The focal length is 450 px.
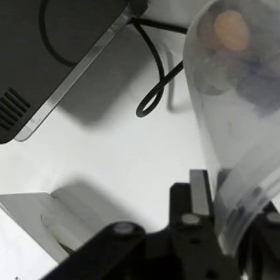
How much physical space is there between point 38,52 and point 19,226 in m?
0.171

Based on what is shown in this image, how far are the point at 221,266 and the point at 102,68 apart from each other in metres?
0.546

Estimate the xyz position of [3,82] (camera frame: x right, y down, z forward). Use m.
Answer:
(-0.126, -0.053, 0.410)

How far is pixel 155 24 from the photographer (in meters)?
0.555

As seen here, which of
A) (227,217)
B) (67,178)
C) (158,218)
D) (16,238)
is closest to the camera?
(227,217)

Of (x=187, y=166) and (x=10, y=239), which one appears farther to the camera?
(x=187, y=166)

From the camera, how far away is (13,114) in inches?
17.62

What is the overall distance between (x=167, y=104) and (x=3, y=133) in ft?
0.746

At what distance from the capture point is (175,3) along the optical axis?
49.1cm

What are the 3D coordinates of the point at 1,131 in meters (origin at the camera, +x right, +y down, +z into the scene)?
(-0.140, -0.008, 0.444)

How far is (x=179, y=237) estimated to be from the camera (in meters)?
0.116

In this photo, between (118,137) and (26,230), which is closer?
(26,230)

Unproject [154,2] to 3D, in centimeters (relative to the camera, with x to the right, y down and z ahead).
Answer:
(1.6, -16.1, 52.6)

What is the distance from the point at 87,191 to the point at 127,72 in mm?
172

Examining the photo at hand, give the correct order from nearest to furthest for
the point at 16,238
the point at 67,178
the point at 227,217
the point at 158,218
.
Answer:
the point at 227,217 → the point at 16,238 → the point at 158,218 → the point at 67,178

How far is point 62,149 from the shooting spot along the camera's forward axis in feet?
1.977

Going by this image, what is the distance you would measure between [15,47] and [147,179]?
0.242 m

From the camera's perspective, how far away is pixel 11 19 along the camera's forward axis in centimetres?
37.7

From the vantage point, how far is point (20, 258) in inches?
16.67

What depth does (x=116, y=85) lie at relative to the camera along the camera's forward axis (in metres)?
0.614

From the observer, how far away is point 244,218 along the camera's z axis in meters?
0.135

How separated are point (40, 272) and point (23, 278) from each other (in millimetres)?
18
